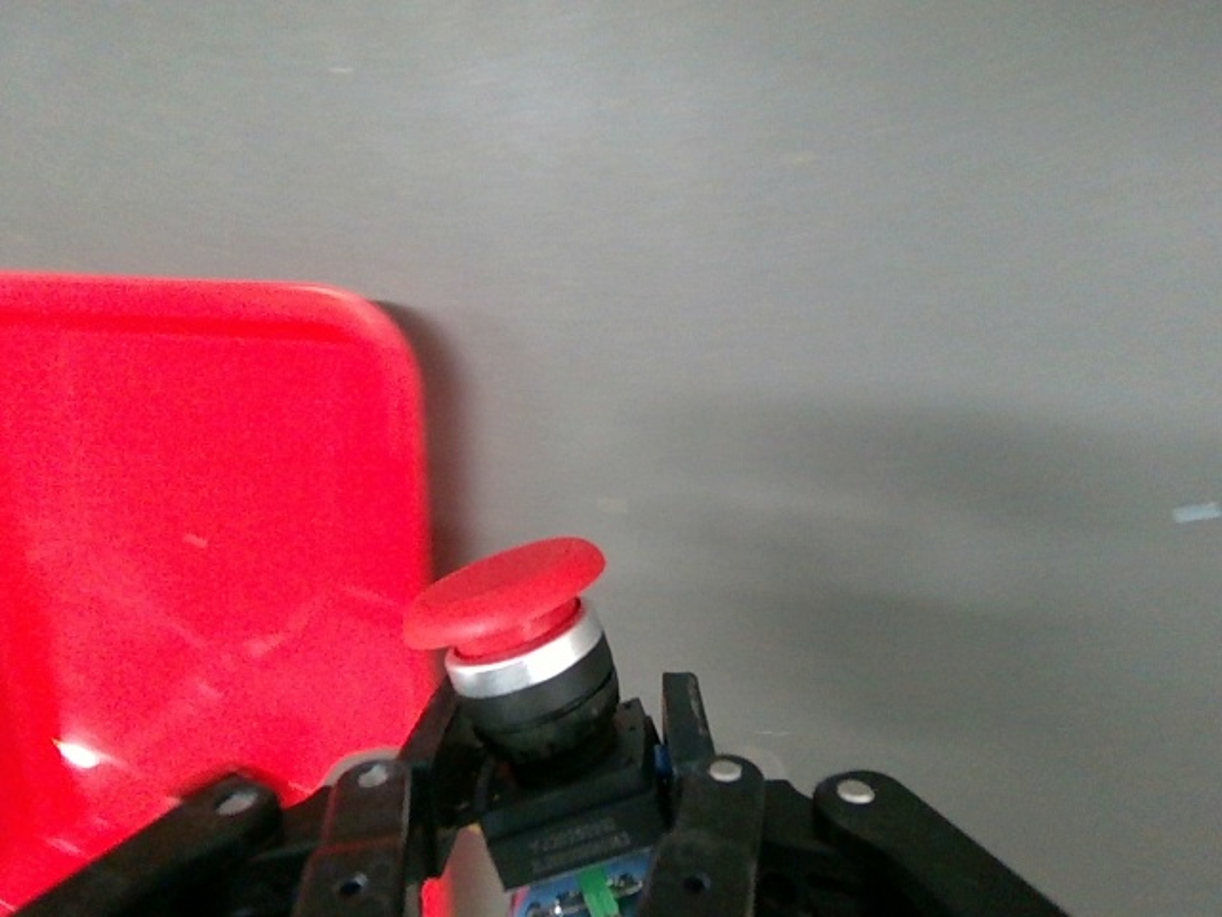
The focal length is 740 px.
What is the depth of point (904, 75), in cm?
23.5
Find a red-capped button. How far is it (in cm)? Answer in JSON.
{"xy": [506, 597], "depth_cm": 12.5}
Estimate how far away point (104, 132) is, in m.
0.286
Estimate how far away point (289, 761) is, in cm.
35.3
